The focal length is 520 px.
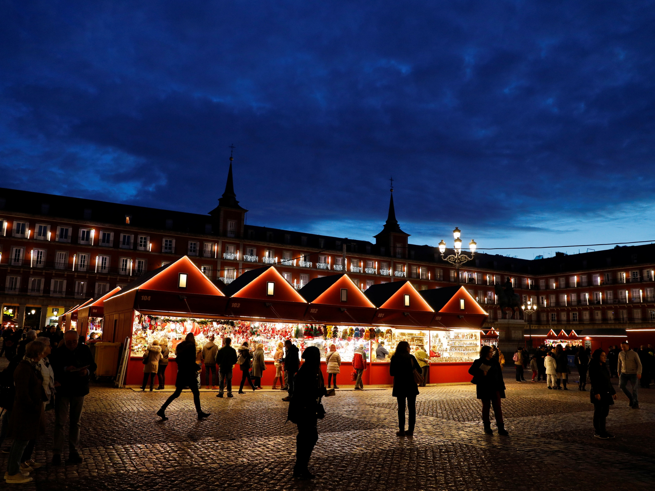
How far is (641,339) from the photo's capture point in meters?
37.0

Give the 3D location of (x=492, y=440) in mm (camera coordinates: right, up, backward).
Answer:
(3129, -3721, -9932)

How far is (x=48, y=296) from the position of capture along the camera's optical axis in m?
53.9

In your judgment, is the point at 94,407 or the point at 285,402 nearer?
the point at 94,407

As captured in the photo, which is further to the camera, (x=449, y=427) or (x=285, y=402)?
(x=285, y=402)

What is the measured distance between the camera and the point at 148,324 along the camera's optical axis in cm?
1861

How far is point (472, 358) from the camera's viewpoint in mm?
25712

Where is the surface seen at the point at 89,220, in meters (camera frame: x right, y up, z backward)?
(-26.48, 2.73, -57.13)

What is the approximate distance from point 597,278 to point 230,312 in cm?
7291

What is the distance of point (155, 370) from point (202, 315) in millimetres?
2946

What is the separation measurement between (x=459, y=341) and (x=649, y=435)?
583 inches

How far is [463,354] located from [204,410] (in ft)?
51.7

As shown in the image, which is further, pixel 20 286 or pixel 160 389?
pixel 20 286

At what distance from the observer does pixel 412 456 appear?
839cm

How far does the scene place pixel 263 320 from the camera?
20.4 m

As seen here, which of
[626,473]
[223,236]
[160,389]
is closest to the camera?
[626,473]

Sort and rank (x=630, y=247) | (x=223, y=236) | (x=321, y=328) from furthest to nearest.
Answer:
(x=630, y=247) → (x=223, y=236) → (x=321, y=328)

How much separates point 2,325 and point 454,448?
169ft

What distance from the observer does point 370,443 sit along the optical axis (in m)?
9.38

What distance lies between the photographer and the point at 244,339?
20063 mm

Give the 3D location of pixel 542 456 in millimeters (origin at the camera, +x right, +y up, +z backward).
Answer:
(3556, -3494, -8667)

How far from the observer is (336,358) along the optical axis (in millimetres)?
19369

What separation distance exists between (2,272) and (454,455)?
56.4 m
